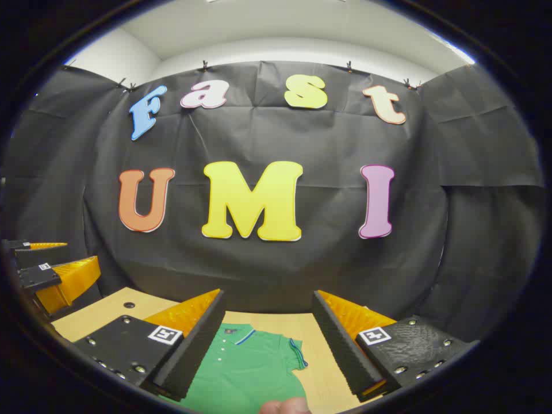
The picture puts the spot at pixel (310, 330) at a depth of 49 centimetres.
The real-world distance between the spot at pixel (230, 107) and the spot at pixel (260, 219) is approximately 57 centimetres.
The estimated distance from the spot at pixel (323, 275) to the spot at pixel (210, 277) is 42 centimetres.
